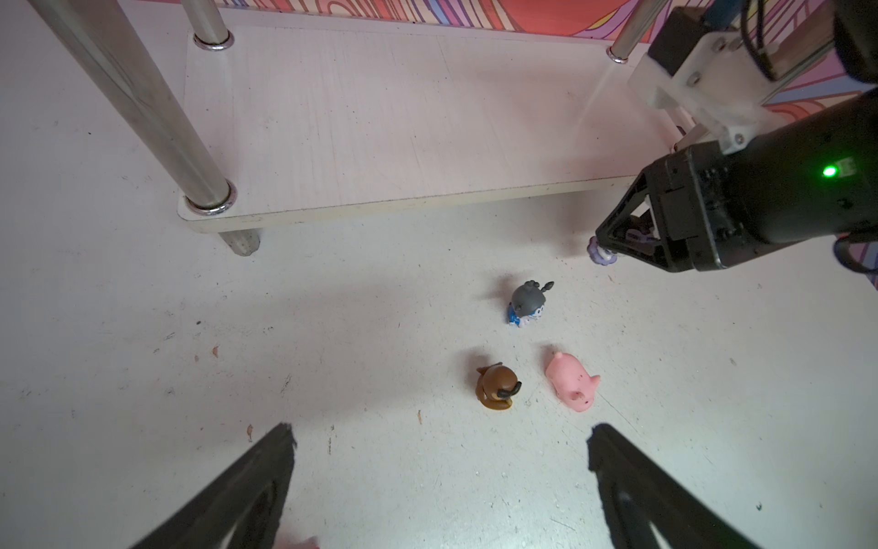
Please indicate whether the robot's gripper is to the left or right of the brown figurine at <498, 384> in the image.
A) left B) right
A) left
If the gripper were moved 20 cm forward, would its fingertips stop short of the brown figurine at <498, 384>?
A) Yes B) No
B) No
In this photo, is the pink pig at <568, 376> on the left or the right side of the gripper?
A) left B) right
B) right
